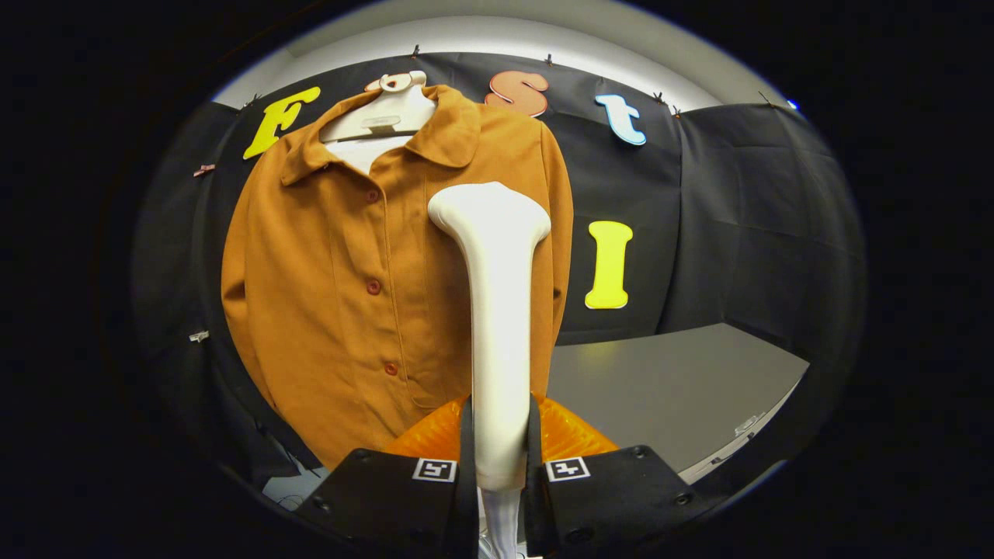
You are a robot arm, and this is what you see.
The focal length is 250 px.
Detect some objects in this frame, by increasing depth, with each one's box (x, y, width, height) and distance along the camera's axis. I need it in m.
brown button-up jacket: [221, 85, 352, 384], 0.212 m
yellow letter: [585, 221, 48, 88], 0.716 m

